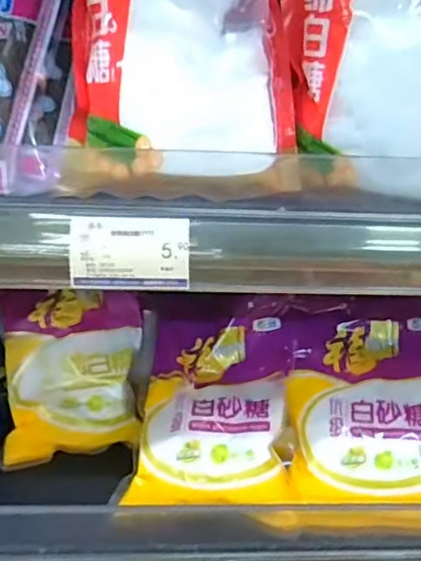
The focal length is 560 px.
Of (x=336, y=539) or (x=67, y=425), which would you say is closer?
(x=336, y=539)

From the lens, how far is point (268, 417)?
439mm

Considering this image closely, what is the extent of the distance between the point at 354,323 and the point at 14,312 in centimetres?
30.2

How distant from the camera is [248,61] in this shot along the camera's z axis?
1.060 ft

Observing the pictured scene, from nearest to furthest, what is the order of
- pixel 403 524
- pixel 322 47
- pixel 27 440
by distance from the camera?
pixel 322 47 < pixel 403 524 < pixel 27 440

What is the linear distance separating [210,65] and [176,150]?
0.171 ft

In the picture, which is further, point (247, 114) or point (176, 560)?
point (176, 560)

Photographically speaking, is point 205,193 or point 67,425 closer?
point 205,193

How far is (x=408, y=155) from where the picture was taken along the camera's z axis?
32.0 cm

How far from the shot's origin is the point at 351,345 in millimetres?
481

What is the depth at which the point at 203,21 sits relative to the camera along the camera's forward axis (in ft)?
1.046

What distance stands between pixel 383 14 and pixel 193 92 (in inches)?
4.48

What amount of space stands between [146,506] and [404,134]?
0.316m

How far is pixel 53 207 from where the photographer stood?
0.327 meters

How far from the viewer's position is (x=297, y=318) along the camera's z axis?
1.651ft

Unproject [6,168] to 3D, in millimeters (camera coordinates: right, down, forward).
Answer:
(-112, -63, 330)

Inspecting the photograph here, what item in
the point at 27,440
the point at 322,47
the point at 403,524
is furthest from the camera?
the point at 27,440

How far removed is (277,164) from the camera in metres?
0.335

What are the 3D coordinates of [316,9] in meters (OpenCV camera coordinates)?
(0.060, -0.152, 0.307)

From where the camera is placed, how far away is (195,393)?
1.525 feet

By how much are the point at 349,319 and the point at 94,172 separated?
0.273 meters

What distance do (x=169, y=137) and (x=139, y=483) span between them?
263 mm

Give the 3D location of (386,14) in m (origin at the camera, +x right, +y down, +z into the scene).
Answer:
(0.097, -0.146, 0.297)
